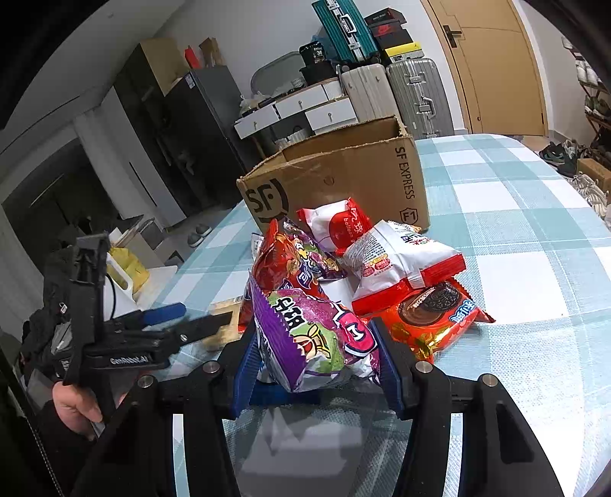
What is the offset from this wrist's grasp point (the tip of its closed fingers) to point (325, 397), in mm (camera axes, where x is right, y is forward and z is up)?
(6, 26, -64)

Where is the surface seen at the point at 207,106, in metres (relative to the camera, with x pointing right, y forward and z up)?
(-1.020, 1.664, 1.475)

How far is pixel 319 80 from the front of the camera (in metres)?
1.53

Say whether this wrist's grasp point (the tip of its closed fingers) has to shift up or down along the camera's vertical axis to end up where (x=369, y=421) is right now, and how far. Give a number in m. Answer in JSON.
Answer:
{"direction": "down", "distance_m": 0.070}

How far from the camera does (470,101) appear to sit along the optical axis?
1417mm

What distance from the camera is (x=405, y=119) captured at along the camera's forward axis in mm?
1517

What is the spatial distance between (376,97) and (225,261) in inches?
71.92

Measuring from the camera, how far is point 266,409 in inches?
6.39

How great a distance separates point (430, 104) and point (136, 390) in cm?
201.9

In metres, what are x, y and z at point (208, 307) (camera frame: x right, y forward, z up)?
(-0.152, 0.303, -0.062)

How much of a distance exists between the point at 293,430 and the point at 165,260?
2.12m

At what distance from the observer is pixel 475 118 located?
151.7cm

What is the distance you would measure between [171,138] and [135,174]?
134.2 cm

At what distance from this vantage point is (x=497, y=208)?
225mm

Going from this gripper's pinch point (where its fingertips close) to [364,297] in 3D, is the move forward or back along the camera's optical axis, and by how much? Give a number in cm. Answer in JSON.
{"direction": "forward", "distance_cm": 4.4}

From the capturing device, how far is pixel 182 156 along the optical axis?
2.24 m

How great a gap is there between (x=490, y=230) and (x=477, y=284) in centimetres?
8.3

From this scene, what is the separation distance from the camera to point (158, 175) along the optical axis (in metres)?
2.62

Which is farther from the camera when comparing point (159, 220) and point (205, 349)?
point (159, 220)

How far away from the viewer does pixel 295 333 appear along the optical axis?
94 mm

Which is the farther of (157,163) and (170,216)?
(170,216)

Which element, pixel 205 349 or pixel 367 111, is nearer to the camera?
pixel 205 349

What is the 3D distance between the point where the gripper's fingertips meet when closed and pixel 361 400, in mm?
70

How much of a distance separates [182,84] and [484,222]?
2.62 metres

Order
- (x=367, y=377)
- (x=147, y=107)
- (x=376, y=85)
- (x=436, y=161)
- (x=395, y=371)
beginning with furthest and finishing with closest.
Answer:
(x=147, y=107) → (x=376, y=85) → (x=436, y=161) → (x=367, y=377) → (x=395, y=371)

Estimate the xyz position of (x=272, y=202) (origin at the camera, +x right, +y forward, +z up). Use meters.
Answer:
(-0.054, 0.279, 0.075)

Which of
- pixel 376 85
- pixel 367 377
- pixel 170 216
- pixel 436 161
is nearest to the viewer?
pixel 367 377
